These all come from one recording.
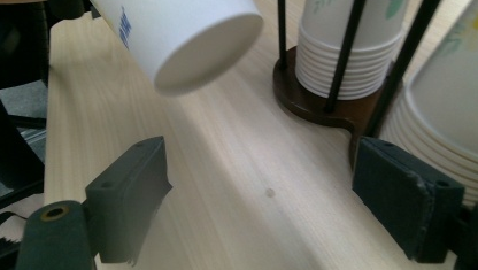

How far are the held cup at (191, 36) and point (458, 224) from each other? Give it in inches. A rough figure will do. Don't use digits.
Four inches
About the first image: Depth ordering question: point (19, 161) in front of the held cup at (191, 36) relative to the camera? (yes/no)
No
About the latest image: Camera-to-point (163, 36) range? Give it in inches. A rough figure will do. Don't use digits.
Three inches
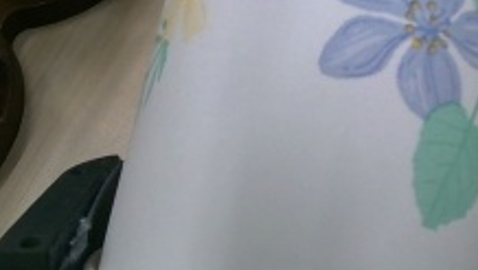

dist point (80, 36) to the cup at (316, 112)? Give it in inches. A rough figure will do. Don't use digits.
Six inches
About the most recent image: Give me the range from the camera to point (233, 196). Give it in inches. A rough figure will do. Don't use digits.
Two inches
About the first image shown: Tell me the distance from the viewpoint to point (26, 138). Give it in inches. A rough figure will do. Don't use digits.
Forty-six inches
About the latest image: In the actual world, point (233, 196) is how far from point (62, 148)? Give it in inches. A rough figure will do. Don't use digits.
Five inches
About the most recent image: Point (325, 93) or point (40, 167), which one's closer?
Point (325, 93)
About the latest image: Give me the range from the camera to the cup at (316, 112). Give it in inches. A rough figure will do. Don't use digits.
Two inches
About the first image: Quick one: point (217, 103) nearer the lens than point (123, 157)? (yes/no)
No
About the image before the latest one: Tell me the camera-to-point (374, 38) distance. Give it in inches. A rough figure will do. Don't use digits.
Six inches
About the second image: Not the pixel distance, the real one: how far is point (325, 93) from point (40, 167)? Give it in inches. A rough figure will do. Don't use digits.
Five inches
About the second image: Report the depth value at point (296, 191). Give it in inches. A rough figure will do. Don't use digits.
Two inches
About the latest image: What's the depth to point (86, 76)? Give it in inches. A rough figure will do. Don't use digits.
Seven inches
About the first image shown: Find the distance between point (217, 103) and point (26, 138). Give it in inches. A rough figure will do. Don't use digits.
Fifty-three inches
